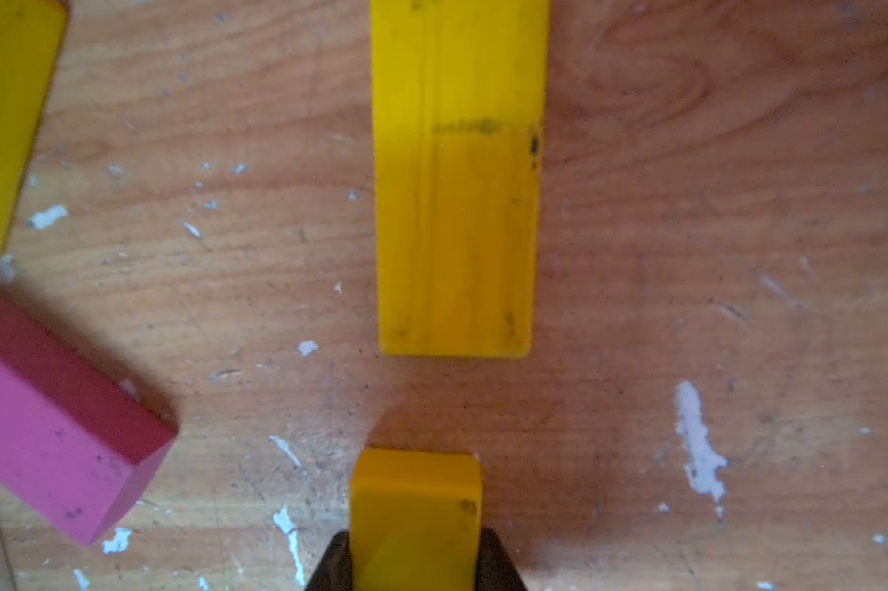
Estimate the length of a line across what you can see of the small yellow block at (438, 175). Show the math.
Actual span ~ 2.8 cm
Edges: (376, 175), (539, 175)
Apparent span = 539 - 376 = 163 px
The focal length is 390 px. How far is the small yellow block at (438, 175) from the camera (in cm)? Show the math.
Depth = focal length * actual span / apparent span = 390 * 2.8 / 163 = 6.7 cm
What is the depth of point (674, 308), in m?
0.082
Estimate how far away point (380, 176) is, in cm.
6.9
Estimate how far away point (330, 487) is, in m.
0.101
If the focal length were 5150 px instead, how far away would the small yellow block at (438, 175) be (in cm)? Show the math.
Depth = focal length * actual span / apparent span = 5150 * 2.8 / 163 = 88.5 cm
